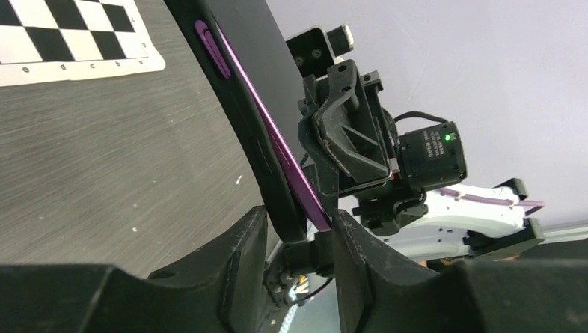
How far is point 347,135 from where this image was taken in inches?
8.19

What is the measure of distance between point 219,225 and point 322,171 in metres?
0.37

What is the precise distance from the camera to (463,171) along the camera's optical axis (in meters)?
0.29

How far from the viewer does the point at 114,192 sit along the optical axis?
37.4 cm

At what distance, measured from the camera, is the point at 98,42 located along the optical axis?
0.41m

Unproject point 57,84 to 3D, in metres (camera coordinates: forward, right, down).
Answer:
(0.350, -0.252, -0.087)

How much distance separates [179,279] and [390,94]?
76.6 cm

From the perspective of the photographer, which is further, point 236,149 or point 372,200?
point 236,149

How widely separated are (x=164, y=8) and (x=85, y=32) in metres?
0.18

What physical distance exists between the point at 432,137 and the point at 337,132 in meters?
0.15

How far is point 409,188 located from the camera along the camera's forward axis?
1.065ft

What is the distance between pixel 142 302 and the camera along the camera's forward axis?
0.04m

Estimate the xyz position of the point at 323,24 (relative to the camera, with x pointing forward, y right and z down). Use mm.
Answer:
(746, 69, -328)

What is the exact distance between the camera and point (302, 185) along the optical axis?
0.14m

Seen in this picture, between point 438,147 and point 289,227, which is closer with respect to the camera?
point 289,227

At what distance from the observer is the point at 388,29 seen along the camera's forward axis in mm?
712

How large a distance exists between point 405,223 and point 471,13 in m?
0.53

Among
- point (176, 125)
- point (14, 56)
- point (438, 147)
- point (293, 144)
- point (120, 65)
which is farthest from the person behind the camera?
point (176, 125)

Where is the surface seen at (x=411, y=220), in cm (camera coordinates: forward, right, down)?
(37.4, 13.9, 6.3)

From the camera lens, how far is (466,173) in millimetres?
290

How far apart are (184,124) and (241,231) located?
1.422 feet

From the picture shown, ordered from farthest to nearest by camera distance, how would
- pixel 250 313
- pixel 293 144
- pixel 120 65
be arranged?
pixel 120 65, pixel 293 144, pixel 250 313

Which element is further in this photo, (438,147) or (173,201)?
(173,201)
